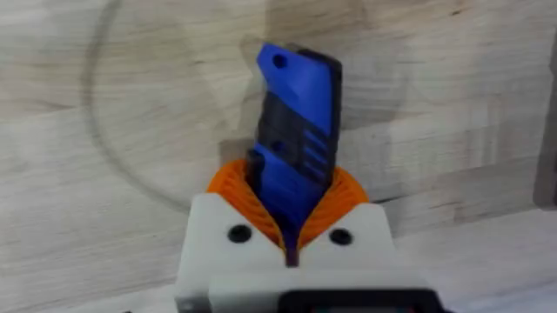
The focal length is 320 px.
Where along the depth axis is the screwdriver located at <297, 113>, counting from the camera, in cm? 16.4
Work out how far the spot at <414, 143> is from the camera's viewpoint. In cm, please. 21.3
Give me the difference in range between the spot at <432, 173> and the spot at <103, 153>, the first being farther. In cm, please. 3.1
